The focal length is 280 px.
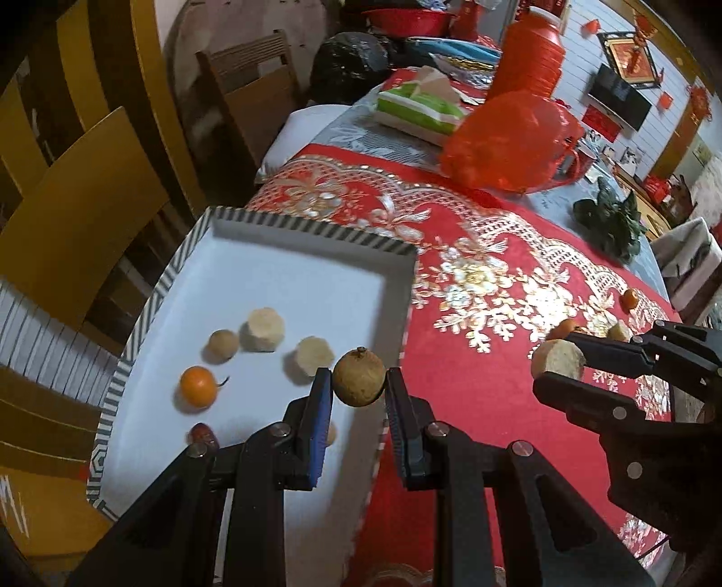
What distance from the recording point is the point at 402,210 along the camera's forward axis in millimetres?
323

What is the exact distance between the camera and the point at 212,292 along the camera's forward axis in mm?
247

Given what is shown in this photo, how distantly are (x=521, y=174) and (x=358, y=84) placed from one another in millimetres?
697

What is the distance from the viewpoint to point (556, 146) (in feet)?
0.801

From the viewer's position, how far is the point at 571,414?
0.090 metres

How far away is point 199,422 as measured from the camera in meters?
0.179

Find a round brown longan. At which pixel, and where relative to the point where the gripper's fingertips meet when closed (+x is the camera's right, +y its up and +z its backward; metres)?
(360, 378), offset (0.001, 0.005, 0.022)

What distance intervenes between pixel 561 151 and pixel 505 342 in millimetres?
276

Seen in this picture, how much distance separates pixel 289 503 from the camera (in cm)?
16.6

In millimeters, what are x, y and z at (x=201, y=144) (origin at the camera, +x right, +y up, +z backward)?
(-455, 459, -607)

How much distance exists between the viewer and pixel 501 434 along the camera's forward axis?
0.204 m

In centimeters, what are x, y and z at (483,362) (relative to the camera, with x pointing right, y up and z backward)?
(11.6, -5.4, -23.6)

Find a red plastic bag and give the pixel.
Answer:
[510,140]

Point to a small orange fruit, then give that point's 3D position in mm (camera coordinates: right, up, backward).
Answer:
(199,386), at (-121, -63, -178)

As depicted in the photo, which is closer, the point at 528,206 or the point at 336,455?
the point at 336,455

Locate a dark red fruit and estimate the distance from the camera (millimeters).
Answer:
(202, 435), 170 millimeters

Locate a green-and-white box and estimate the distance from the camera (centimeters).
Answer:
[420,109], 37.9 centimeters

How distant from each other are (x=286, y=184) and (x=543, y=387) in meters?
0.351

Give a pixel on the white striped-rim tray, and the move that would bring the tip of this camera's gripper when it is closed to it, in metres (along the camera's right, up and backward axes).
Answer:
(289,289), offset (-0.065, 0.048, -0.125)

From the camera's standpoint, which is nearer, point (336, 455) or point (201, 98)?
point (336, 455)

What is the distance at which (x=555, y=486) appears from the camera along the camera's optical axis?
0.153 ft

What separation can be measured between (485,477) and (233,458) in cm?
7.4

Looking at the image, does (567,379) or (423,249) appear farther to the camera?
(423,249)
